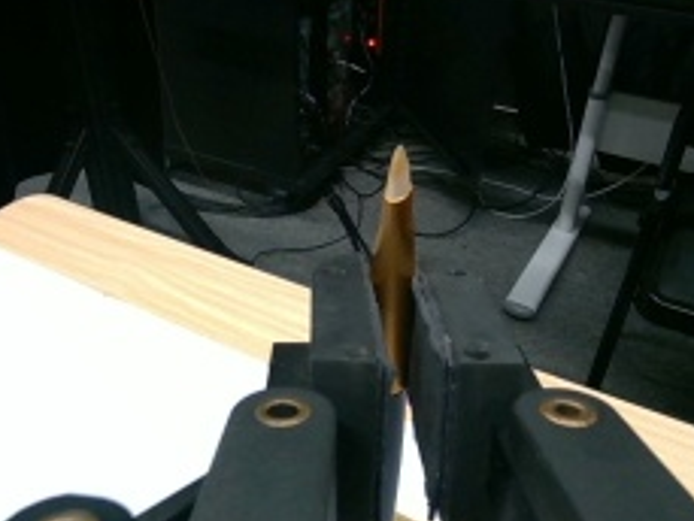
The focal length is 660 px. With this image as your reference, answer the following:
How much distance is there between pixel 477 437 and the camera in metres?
0.078

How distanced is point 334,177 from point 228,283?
4.485 feet

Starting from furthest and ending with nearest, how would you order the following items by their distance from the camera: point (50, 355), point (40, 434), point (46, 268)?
1. point (46, 268)
2. point (50, 355)
3. point (40, 434)

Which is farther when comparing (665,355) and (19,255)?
(665,355)

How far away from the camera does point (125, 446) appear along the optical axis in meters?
0.365

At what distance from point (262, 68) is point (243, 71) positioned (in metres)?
0.047

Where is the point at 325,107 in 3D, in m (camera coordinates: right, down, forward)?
(-0.060, -0.423, 1.826)

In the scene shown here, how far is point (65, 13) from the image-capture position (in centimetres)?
130.4

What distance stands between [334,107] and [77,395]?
1.559 m

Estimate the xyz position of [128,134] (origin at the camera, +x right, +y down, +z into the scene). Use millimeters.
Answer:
(-499, -287, 1493)

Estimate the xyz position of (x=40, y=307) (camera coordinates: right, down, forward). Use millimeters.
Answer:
(-218, 33, 462)

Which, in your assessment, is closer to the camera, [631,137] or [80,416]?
[80,416]

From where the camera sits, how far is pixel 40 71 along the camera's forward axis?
140.4 centimetres

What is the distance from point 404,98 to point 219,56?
2.375 feet

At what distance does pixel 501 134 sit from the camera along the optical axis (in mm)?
2046

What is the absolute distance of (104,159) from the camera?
1.489 metres

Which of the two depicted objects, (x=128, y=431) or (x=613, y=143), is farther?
(x=613, y=143)

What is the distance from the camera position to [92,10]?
4.346ft

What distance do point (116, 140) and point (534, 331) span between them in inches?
40.20

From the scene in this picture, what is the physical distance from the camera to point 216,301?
1.657 ft

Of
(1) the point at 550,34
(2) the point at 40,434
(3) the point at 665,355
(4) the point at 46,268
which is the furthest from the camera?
(1) the point at 550,34

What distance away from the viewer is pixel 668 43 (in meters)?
1.444

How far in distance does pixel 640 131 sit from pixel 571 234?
29.0 cm
